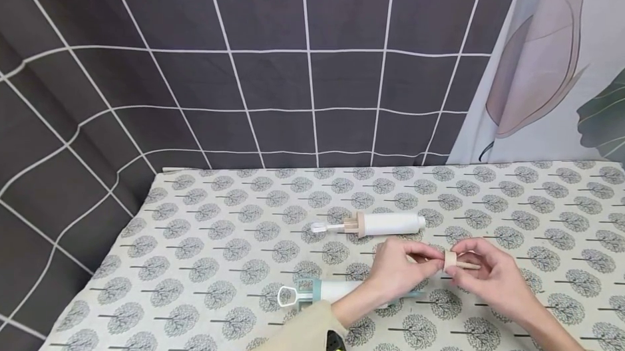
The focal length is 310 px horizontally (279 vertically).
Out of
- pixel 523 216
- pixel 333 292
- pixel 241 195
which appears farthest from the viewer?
pixel 241 195

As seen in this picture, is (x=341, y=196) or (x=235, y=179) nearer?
(x=341, y=196)

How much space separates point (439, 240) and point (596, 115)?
421 millimetres

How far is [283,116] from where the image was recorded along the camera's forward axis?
0.620 m

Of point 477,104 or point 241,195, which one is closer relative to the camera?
point 477,104

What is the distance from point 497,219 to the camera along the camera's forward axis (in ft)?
1.830

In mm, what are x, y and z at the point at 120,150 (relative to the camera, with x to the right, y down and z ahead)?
(-372, -55, 660)

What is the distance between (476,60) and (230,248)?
0.563 meters

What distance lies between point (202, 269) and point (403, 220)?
35.8 cm

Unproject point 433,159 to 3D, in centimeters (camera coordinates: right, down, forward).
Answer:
(27.5, -4.0, 68.2)

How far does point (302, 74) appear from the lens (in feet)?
1.782

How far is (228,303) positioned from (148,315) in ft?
0.389

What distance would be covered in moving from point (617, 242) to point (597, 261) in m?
0.070

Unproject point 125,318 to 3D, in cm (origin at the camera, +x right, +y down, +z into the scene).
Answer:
(-27.9, 23.9, 51.6)

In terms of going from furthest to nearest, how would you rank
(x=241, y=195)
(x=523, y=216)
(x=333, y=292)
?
(x=241, y=195)
(x=523, y=216)
(x=333, y=292)

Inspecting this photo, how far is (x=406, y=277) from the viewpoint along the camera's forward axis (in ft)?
1.248

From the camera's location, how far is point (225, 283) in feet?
1.781

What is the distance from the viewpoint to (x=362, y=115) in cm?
60.7

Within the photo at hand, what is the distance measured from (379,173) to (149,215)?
0.479 meters

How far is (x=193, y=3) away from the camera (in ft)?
1.506

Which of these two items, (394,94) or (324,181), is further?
(324,181)

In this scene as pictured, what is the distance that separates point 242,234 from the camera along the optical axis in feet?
1.990

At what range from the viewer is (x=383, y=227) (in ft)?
1.789
